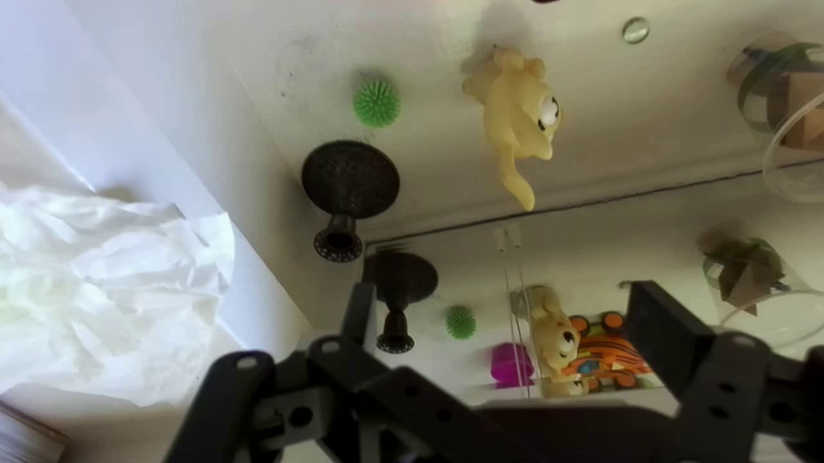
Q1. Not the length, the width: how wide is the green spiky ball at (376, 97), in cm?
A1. 3.5 cm or so.

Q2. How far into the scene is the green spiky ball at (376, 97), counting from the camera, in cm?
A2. The green spiky ball at (376, 97) sits about 36.1 cm away.

